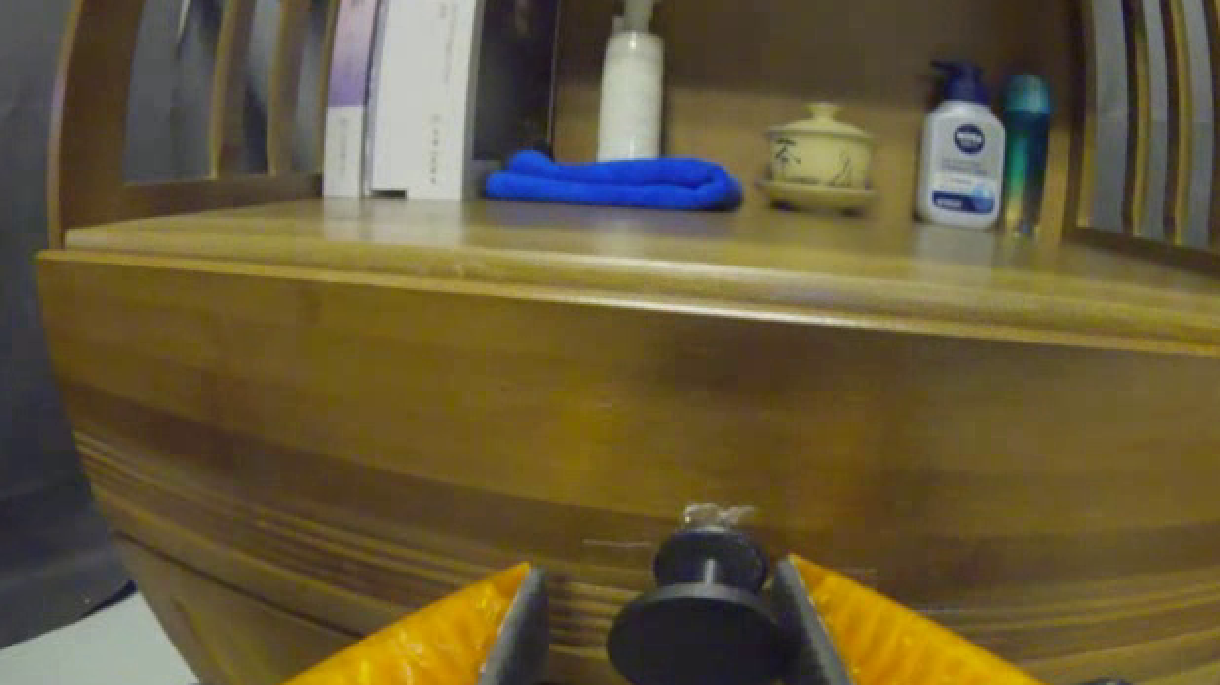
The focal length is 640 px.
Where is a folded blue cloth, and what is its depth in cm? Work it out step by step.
Pixel: (614, 180)
Edge pixels: (491, 174), (741, 187)
Apparent span = sqrt((741 - 491)**2 + (187 - 174)**2) = 250 px
Real span ~ 14.2 cm
Distance from the camera = focal length * real span / apparent span = 640 * 14.2 / 250 = 36.4 cm
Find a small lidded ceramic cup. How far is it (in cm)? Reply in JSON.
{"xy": [820, 152], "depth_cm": 38.8}
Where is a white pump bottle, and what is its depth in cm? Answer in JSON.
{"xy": [632, 76], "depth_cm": 42.1}
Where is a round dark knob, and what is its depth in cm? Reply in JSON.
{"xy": [697, 618], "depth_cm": 11.3}
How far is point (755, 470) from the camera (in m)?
0.147
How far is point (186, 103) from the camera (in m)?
0.743
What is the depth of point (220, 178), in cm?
26.8
